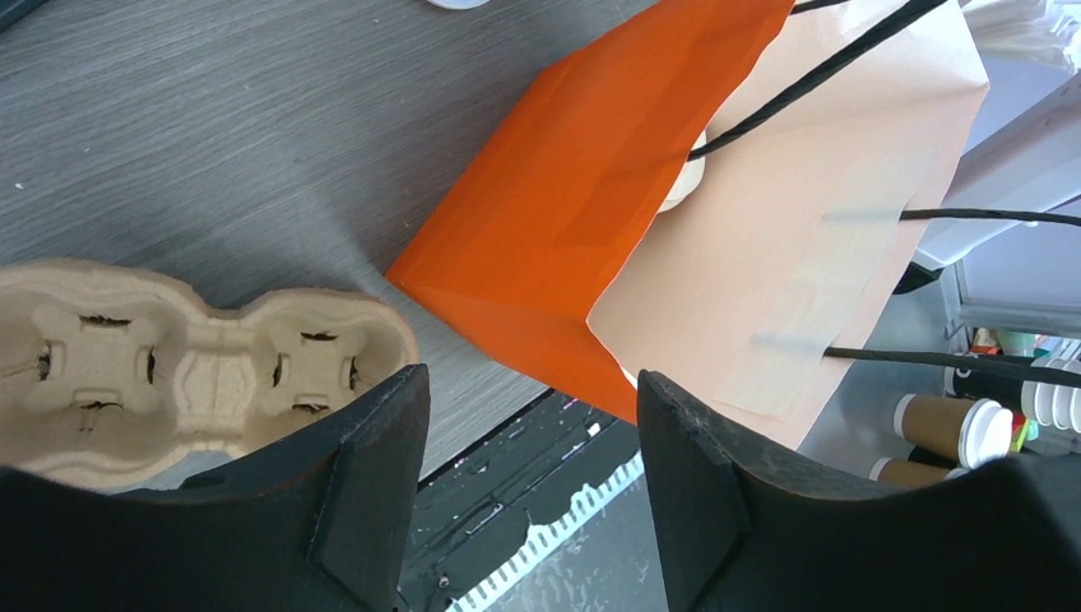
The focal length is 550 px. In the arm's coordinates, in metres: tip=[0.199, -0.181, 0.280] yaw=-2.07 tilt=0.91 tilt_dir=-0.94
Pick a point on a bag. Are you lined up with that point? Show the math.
Bag: pixel (542, 200)
Going straight down, the gripper lands at: (374, 318)
Gap right in the picture ≈ 0.054 m
Gap up in the picture ≈ 0.059 m
Picture right, in the arm's axes = (cos(yaw), sin(yaw)) = (cos(-2.07), sin(-2.07)) = (-0.479, -0.878)
Picture up, in the arm's axes = (-sin(yaw), cos(yaw)) = (0.878, -0.479)
Move = gap right · picture right + gap up · picture up = 0.054 · (-0.479, -0.878) + 0.059 · (0.878, -0.479) = (0.026, -0.076) m
Target = tip + move = (0.199, -0.181) + (0.026, -0.076) = (0.225, -0.257) m
Distance to move = √(0.026² + (-0.076)²) = 0.080 m
Lined up (within 0.02 m)? 0.080 ≥ 0.02, so no
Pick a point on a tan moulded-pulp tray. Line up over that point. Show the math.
Tan moulded-pulp tray: pixel (148, 376)
Going straight down, the gripper lands at: (374, 318)
Gap right in the picture ≈ -0.115 m
Gap up in the picture ≈ -0.031 m
Picture right, in the arm's axes = (cos(yaw), sin(yaw)) = (cos(-2.07), sin(-2.07)) = (-0.479, -0.878)
Picture up, in the arm's axes = (-sin(yaw), cos(yaw)) = (0.878, -0.479)
Move = gap right · picture right + gap up · picture up = -0.115 · (-0.479, -0.878) + (-0.031) · (0.878, -0.479) = (0.028, 0.116) m
Target = tip + move = (0.199, -0.181) + (0.028, 0.116) = (0.227, -0.065) m
Distance to move = √(0.028² + 0.116²) = 0.119 m
Lined up already (within 0.02 m)? 0.119 ≥ 0.02, so no
